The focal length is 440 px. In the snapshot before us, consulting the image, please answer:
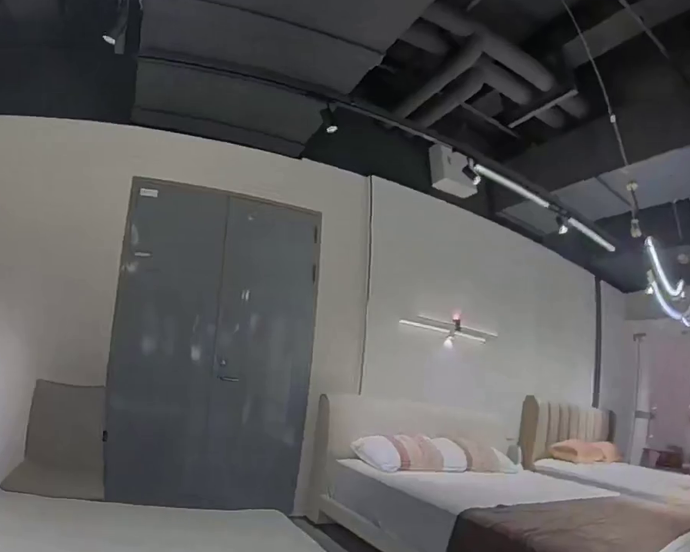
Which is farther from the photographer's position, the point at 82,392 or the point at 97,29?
the point at 97,29

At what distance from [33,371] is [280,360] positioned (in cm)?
172.5

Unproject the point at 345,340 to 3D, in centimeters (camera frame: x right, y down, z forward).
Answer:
(0.4, 49.1, 338.2)

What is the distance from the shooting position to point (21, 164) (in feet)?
8.09

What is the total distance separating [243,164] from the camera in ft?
10.77

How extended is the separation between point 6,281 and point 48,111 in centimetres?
136.8

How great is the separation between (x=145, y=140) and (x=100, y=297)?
123.8 centimetres

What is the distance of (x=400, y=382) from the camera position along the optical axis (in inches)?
139.22

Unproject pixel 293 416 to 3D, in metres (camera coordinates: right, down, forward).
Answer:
(-0.352, 1.009, 3.055)

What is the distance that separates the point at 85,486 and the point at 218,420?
1411 millimetres

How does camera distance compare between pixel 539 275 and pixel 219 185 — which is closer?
pixel 219 185

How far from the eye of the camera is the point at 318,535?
2.60 m

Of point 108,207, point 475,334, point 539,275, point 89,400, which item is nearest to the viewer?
point 89,400

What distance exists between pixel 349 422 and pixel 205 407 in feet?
3.38

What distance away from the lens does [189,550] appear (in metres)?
0.84

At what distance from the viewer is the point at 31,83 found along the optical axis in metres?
2.63

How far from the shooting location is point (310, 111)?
298.2 centimetres

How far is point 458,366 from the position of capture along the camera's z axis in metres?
3.88

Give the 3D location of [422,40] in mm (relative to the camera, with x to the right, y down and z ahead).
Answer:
(716, -1817, 3191)

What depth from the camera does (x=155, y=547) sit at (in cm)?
80.1

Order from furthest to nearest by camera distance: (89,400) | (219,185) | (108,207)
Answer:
(219,185)
(108,207)
(89,400)

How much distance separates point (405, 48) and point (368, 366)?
8.741 feet

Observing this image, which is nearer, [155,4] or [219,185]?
[155,4]
